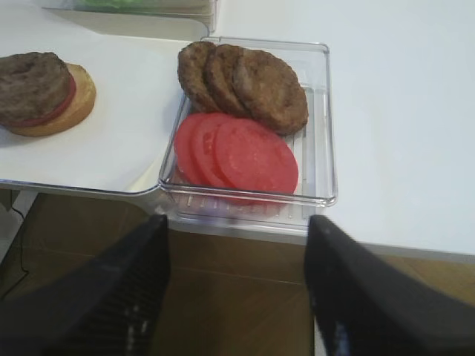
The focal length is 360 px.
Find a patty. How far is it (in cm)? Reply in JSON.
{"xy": [266, 85], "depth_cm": 33.6}
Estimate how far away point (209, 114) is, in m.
0.314
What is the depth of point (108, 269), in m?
0.081
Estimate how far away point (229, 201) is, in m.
0.286
